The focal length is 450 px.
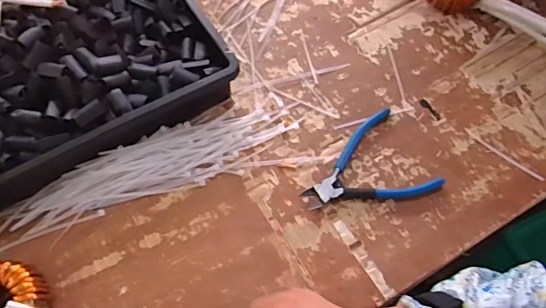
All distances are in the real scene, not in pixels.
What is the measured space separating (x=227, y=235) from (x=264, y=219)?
42mm

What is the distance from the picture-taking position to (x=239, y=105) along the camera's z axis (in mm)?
552

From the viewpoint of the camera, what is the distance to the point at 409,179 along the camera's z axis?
49.8 centimetres

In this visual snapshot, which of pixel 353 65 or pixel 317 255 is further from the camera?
pixel 353 65

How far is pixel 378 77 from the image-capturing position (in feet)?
1.866

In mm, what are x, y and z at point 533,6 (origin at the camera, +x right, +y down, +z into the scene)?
(344, -195, 611)

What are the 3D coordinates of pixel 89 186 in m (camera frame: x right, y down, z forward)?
(-0.204, 0.036, 0.493)

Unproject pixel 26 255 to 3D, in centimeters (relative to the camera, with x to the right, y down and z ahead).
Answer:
(-26.1, 10.8, 46.6)

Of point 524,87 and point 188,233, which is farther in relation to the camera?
point 524,87

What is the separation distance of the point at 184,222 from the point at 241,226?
63mm

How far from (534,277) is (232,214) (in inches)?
11.38

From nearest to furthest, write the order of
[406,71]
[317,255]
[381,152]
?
[317,255] < [381,152] < [406,71]

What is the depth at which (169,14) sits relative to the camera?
57.0cm

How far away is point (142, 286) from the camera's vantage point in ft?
1.478

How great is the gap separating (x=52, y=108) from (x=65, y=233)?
0.441 feet

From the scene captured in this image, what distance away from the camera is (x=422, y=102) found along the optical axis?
21.68 inches

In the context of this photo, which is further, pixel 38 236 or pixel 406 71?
pixel 406 71

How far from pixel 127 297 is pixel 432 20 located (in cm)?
51.3

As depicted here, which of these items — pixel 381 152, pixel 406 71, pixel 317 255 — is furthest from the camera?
pixel 406 71

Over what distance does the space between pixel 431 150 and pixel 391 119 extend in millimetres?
59

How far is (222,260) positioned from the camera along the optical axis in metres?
0.461

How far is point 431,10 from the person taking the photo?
620 mm

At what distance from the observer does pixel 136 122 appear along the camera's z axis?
0.511 metres
